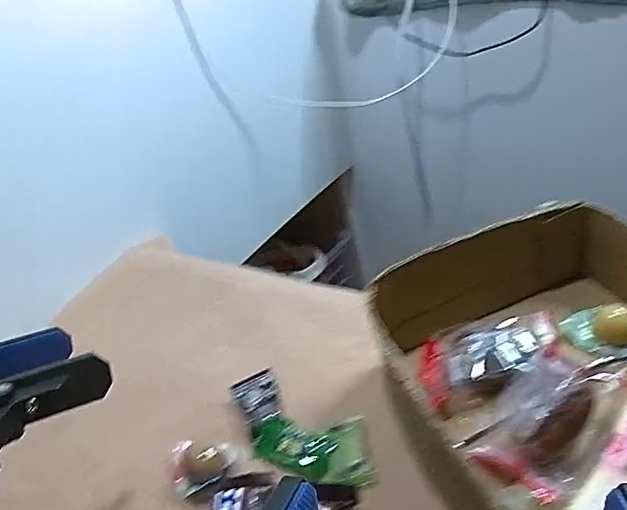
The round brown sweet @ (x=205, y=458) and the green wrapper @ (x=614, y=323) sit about 25 centimeters from each other.
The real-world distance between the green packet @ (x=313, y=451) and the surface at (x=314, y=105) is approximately 58 centimeters.
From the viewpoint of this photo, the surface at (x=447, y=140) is 73 centimeters away.
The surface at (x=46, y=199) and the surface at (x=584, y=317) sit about 47 centimeters from each other.
